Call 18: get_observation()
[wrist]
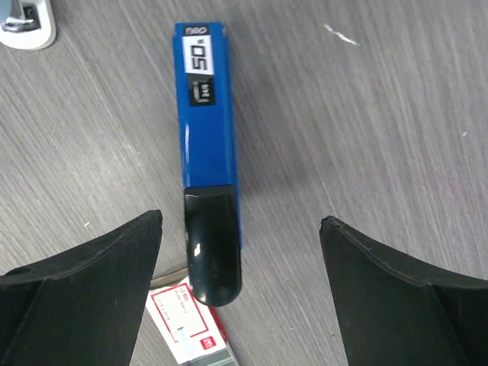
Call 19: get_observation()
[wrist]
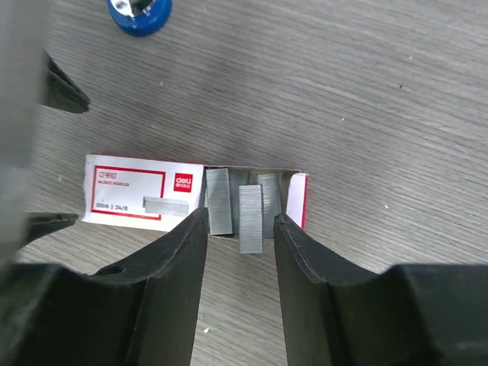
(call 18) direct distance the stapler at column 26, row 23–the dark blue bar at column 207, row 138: 118 millimetres
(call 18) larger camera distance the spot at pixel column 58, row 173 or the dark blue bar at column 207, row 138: The spot at pixel column 58, row 173
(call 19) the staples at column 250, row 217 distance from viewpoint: 158 millimetres
